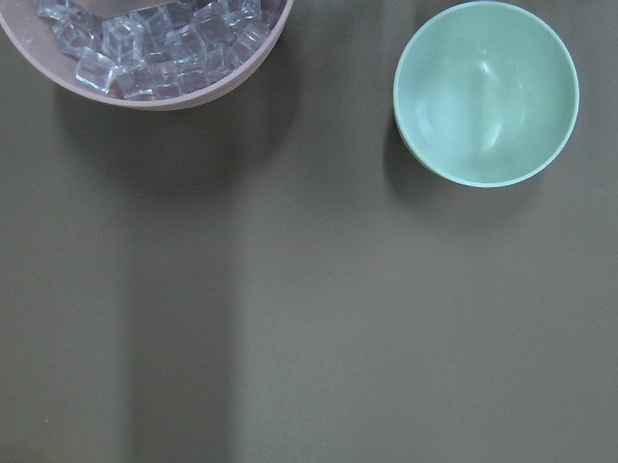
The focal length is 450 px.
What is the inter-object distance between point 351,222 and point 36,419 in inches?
12.27

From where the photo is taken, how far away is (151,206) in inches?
14.76

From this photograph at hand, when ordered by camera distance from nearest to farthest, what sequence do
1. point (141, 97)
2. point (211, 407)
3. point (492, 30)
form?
point (141, 97), point (492, 30), point (211, 407)

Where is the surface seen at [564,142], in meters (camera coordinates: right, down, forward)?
(0.185, -0.064, 0.325)

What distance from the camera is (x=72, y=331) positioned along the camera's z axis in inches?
14.66

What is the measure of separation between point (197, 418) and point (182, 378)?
3.5 cm

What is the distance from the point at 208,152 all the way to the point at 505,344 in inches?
11.87

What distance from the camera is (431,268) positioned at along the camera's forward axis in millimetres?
381

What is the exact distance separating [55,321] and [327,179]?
25.7cm

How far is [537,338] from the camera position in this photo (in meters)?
0.383

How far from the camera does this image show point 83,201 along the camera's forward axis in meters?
0.373

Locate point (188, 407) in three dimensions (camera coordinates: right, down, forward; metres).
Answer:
(-0.102, 0.149, 0.375)

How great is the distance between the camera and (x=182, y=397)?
0.375 m

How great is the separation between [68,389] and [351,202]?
28.4 cm

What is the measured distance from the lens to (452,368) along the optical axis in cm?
38.1

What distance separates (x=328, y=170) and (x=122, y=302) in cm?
20.6

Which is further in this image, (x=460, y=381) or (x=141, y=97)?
(x=460, y=381)

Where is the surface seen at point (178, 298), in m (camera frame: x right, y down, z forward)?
(-0.111, 0.058, 0.375)

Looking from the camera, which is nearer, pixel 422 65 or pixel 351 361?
pixel 422 65

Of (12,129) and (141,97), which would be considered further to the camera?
(12,129)

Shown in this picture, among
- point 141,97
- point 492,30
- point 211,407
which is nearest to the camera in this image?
point 141,97

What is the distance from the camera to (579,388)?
383 mm

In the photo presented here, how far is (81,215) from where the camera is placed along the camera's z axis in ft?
1.224
